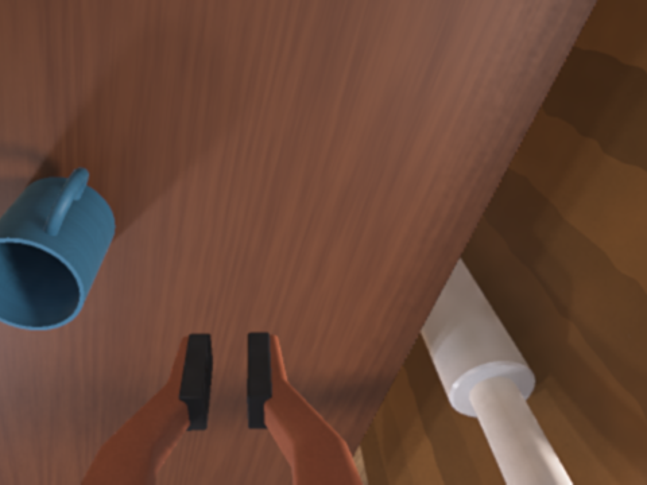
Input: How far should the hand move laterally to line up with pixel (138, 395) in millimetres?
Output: 124 left
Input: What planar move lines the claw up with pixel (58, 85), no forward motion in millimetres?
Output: 135 left / 28 up
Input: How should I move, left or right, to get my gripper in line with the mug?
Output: left
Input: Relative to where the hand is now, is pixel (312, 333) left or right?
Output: right
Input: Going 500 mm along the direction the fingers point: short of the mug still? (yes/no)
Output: No.
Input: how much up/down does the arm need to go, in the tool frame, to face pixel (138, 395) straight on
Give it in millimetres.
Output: 315 down
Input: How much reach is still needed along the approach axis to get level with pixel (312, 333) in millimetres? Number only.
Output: 256
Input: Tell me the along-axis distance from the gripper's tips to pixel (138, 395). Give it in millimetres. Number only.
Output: 259
